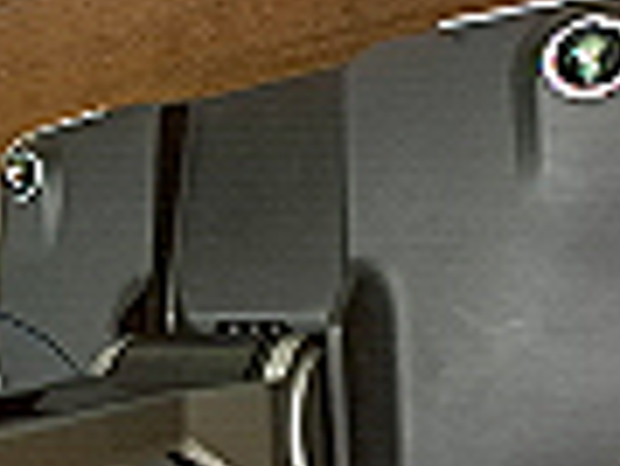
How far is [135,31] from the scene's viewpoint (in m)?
0.85

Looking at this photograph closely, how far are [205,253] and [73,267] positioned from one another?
0.472ft

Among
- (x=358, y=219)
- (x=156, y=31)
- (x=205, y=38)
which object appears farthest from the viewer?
(x=156, y=31)

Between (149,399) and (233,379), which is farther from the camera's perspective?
(233,379)

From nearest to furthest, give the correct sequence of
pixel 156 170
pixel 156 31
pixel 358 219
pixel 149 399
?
pixel 149 399
pixel 358 219
pixel 156 170
pixel 156 31

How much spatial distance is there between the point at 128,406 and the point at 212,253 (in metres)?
0.30

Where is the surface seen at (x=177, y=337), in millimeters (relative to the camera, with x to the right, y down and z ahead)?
(-104, 82, 482)

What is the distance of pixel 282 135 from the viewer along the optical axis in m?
0.60

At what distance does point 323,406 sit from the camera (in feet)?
1.43

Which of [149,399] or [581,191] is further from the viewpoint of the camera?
[581,191]

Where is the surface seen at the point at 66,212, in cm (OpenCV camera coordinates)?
(-25.5, -2.2, 63.3)

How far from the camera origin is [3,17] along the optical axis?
1012mm

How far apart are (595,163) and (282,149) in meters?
0.26

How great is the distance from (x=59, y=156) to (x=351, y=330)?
1.252ft

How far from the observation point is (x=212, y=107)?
2.101 ft

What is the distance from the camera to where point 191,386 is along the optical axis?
38.4 cm

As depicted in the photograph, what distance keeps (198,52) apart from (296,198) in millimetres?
262

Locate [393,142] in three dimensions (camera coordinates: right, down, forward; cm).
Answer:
(6.3, -7.0, 50.0)

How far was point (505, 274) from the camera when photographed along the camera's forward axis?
45.2cm

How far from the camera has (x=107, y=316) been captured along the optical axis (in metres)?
0.58

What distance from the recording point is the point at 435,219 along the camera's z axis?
47.6 centimetres

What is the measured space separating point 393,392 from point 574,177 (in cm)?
19.1

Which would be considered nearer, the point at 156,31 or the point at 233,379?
the point at 233,379
